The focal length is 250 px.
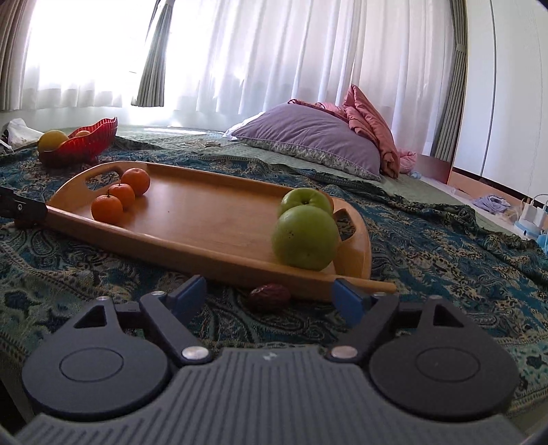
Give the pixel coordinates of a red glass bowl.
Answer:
(86, 144)

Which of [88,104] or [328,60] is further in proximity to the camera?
[328,60]

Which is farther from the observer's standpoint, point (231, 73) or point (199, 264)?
point (231, 73)

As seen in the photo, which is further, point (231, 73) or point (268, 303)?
point (231, 73)

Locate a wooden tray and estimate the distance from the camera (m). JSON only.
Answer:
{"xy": [206, 219], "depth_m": 0.284}

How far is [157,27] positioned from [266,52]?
0.819 metres

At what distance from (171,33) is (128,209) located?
1893mm

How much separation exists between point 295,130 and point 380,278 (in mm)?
906

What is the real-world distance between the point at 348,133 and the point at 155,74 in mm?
1394

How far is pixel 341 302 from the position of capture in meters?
0.115

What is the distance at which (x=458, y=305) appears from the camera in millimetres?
196

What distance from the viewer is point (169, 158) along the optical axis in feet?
1.940

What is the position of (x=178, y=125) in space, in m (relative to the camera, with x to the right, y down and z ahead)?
(-0.689, -0.691, 1.746)

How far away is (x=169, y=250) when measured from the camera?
0.596ft

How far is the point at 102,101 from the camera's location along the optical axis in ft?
3.976

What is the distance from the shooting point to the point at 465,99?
1222mm

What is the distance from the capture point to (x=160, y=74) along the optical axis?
1.491m

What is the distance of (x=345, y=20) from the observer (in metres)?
1.324

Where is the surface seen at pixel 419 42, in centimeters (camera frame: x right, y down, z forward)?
(108.2, -127.5, 129.6)
